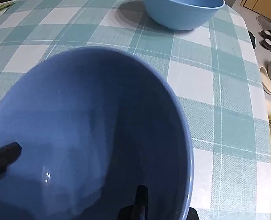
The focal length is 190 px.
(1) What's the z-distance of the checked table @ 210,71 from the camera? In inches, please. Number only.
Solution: 12.1
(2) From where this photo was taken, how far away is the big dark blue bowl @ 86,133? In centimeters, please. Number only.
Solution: 17.3
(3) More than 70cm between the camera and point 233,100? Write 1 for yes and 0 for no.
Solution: 0
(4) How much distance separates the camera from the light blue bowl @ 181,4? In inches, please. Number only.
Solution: 10.4
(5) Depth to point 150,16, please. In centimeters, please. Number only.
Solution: 35.0
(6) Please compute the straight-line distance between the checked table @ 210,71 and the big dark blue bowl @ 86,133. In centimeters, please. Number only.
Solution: 23.7
